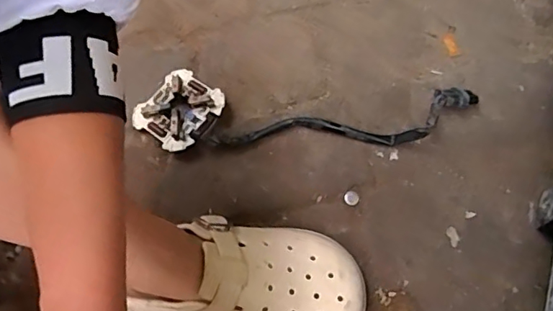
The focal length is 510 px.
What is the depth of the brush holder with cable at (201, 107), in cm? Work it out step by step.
Opposite edges: (135, 107), (472, 105)
Actual size ≈ 37.5 cm
Size in the image = √((472 − 135)² + (107 − 105)²) = 337 px
Distance from the camera = focal length × actual size ÷ size in the image = 510 × 37.5 ÷ 337 = 56.8 cm
